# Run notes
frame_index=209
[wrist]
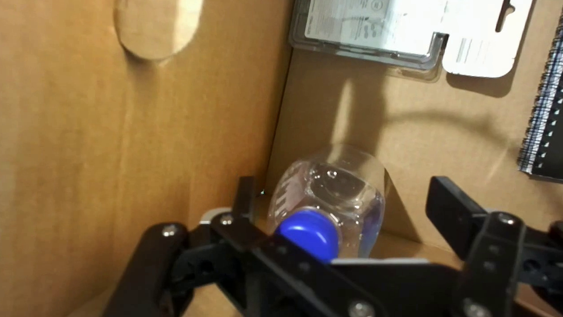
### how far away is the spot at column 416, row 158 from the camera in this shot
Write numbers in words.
Twenty-nine centimetres

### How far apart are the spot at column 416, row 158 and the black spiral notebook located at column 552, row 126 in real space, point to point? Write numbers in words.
Ten centimetres

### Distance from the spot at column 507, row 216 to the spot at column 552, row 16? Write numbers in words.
Twenty-two centimetres

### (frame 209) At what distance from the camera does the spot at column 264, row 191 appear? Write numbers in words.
Thirty-four centimetres

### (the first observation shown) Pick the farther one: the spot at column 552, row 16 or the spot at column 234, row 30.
The spot at column 552, row 16

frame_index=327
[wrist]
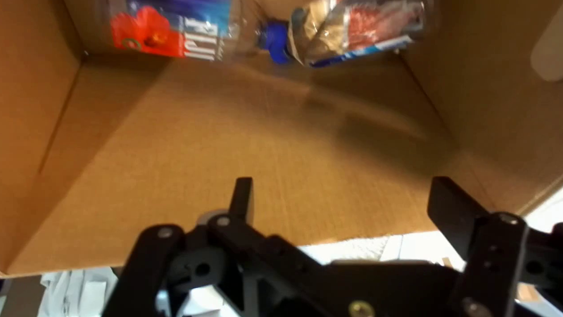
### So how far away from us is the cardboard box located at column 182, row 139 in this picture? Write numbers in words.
Twenty-nine centimetres

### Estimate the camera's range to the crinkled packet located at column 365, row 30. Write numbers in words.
Twenty-nine centimetres

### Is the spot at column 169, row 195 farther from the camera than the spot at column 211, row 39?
No

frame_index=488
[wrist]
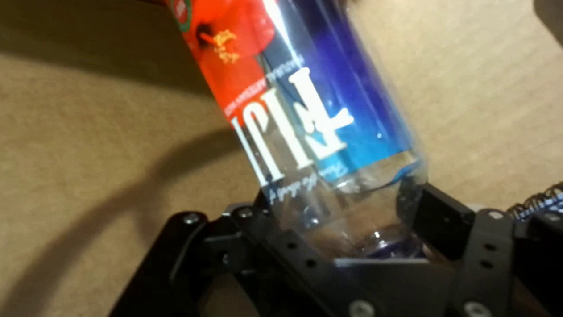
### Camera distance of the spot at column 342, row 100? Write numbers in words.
Twelve centimetres

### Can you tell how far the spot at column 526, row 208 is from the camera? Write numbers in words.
Thirteen centimetres

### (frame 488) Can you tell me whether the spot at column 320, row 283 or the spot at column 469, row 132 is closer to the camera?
The spot at column 320, row 283

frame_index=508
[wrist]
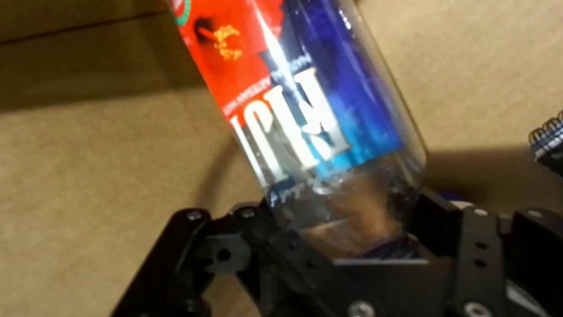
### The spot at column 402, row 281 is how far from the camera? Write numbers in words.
Nine centimetres

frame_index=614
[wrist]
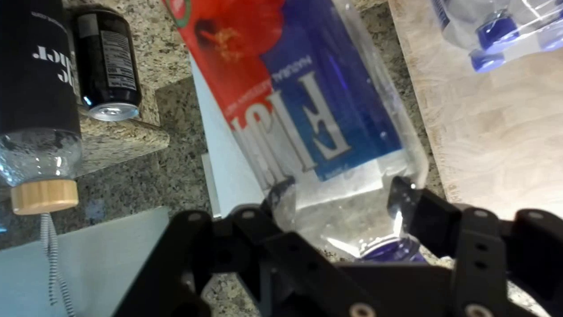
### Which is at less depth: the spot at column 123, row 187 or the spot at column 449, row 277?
The spot at column 449, row 277

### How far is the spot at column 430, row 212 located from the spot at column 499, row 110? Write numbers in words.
Thirty-six centimetres

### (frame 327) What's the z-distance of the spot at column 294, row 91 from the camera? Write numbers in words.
Thirty-three centimetres

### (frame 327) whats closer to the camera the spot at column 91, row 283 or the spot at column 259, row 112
The spot at column 259, row 112

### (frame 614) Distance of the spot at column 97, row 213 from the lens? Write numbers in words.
Sixty-four centimetres

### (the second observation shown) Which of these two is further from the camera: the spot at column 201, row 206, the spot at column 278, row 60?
The spot at column 278, row 60

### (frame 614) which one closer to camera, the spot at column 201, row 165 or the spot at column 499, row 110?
The spot at column 499, row 110

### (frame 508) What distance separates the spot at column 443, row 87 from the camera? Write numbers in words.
Eighteen centimetres

